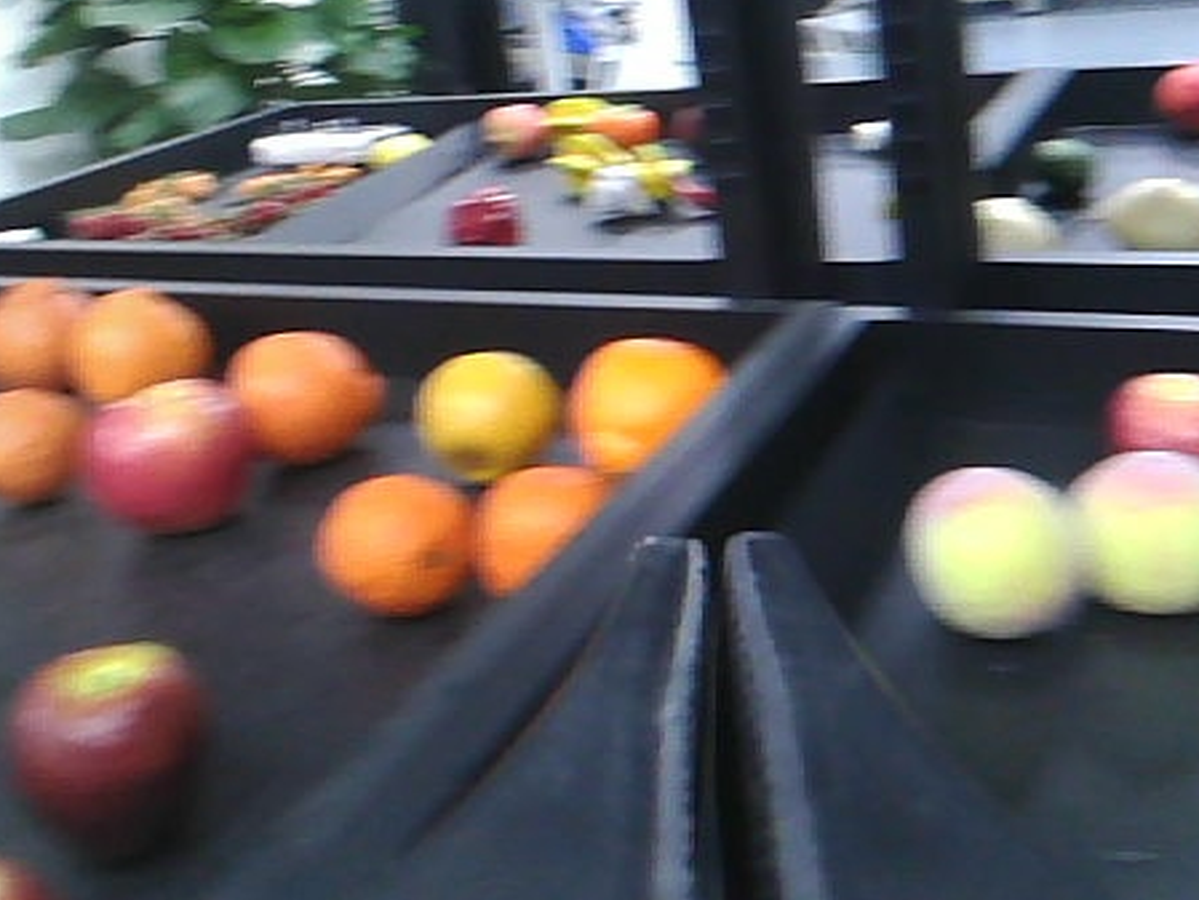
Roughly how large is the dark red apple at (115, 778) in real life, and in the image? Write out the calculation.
Actual size ~ 8.3 cm
Opposite edges: (97, 650), (127, 859)
Size in pixels = sqrt((127 - 97)**2 + (859 - 650)**2) = 211 px
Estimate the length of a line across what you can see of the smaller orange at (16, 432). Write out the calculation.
Actual size ~ 7.5 cm
Opposite edges: (5, 499), (24, 388)
Size in pixels = sqrt((24 - 5)**2 + (499 - 388)**2) = 113 px
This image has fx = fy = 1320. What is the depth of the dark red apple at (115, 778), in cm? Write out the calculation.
Distance from the camera = focal length * actual size / size in pixels = 1320 * 8.3 / 211 = 51.9 cm
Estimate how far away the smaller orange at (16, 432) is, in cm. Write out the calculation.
Distance from the camera = focal length * actual size / size in pixels = 1320 * 7.5 / 113 = 87.6 cm
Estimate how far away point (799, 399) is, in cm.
75.8
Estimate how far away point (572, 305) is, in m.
0.968
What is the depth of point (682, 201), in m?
1.458
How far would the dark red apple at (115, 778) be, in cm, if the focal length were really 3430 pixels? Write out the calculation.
Distance from the camera = focal length * actual size / size in pixels = 3430 * 8.3 / 211 = 134.9 cm
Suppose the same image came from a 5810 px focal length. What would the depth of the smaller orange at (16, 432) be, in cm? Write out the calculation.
Distance from the camera = focal length * actual size / size in pixels = 5810 * 7.5 / 113 = 385.6 cm
